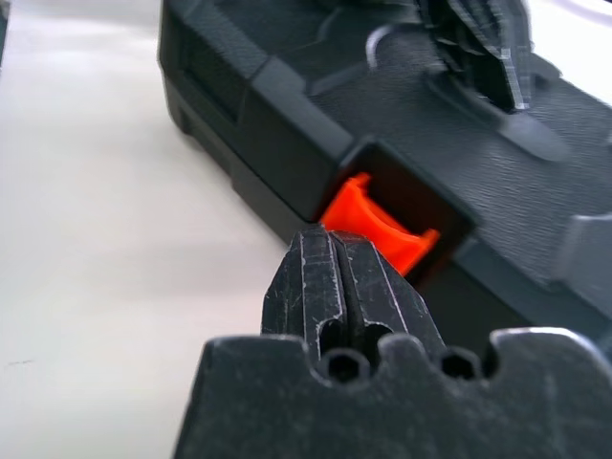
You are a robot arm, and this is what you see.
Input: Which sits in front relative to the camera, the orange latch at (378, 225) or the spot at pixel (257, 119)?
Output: The orange latch at (378, 225).
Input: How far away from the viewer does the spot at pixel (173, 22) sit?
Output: 13.1 cm.
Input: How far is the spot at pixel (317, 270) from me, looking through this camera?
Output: 7.2 cm.
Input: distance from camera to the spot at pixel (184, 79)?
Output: 14.0 cm.
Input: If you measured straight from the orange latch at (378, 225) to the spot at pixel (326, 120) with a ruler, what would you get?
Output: 3.6 cm.
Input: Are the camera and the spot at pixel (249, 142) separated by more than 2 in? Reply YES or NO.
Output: YES.
